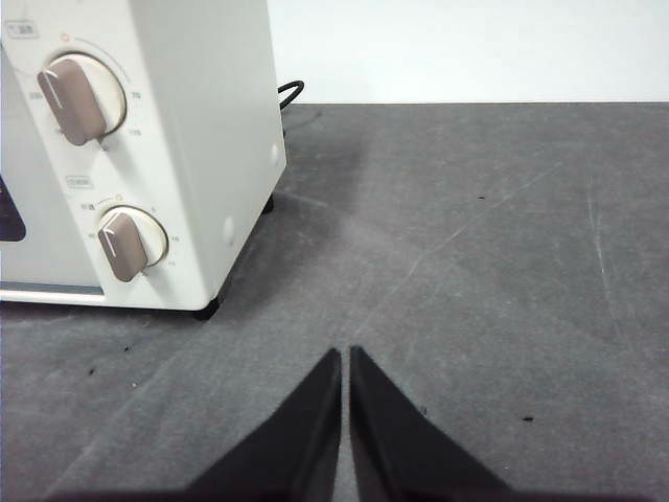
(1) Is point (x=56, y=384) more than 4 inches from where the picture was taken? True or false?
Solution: True.
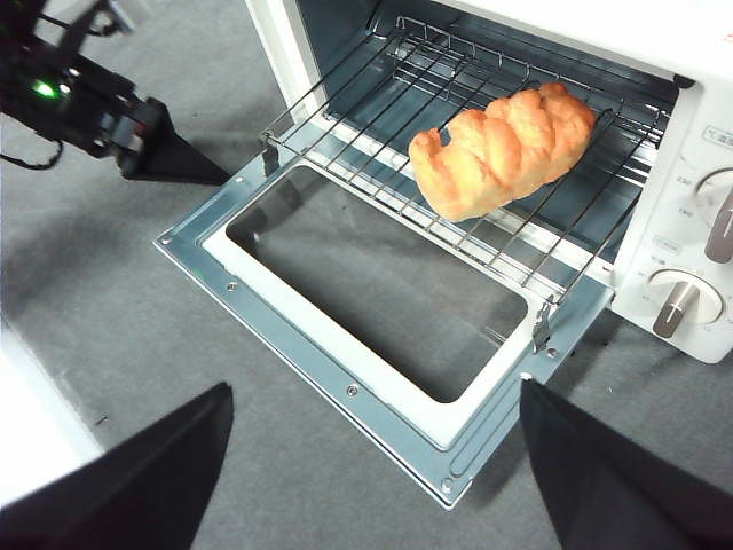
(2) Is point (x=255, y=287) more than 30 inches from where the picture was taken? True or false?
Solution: False.
